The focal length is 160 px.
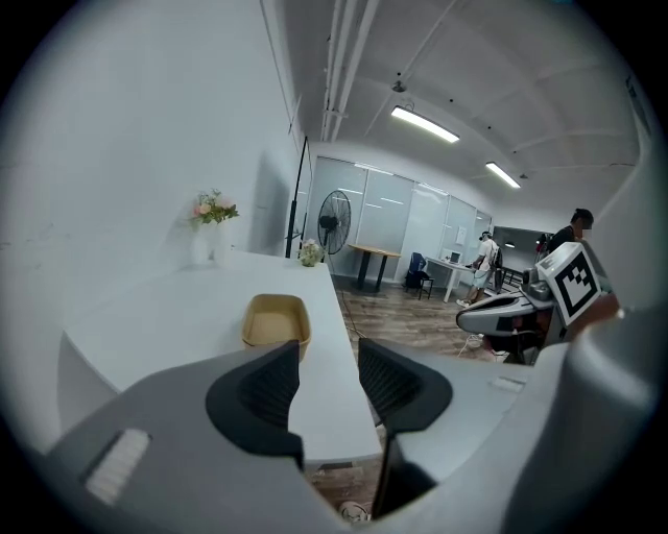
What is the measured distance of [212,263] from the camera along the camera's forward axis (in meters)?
0.61

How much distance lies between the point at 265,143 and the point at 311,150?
2201mm

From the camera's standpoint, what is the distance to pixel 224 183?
661mm

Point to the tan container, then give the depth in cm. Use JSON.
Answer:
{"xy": [276, 320], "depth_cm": 32.9}

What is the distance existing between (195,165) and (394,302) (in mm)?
2704

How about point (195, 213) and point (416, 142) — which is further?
point (416, 142)

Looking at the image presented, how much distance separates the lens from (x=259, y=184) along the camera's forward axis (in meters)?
1.10

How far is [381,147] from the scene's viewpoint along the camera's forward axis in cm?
284.8

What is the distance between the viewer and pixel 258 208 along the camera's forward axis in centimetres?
118.8

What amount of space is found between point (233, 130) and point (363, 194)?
2858mm

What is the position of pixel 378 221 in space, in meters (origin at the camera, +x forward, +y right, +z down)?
(3.216, 1.035, -0.884)

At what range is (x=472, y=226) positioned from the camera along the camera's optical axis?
3459 mm

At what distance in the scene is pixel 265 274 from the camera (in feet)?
2.04

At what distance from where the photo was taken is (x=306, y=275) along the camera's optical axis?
70.0 cm

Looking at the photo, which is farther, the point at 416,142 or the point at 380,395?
the point at 416,142

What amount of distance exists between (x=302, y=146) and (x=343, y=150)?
872 mm

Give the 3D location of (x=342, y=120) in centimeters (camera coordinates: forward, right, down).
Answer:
(263.2, 27.6, -299.9)

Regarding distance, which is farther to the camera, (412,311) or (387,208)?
(387,208)
